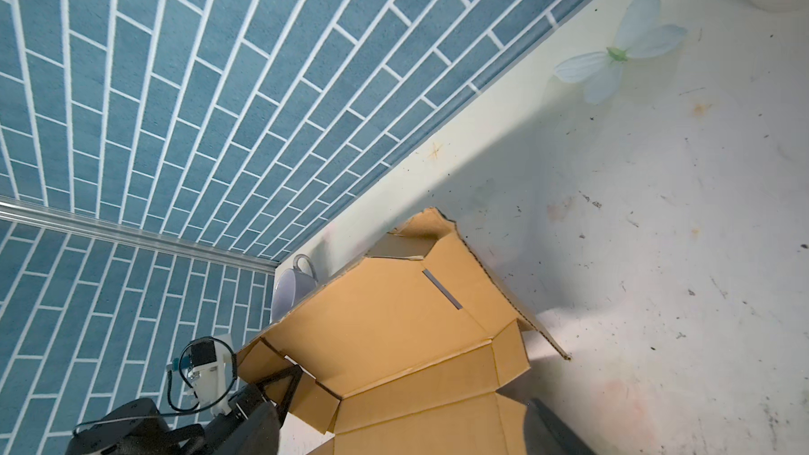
For alignment with the box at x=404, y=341, what lateral step should the arm take? Right: 0.4 inches.
What's the approach distance from the fingertips to the box? 7.2 inches.
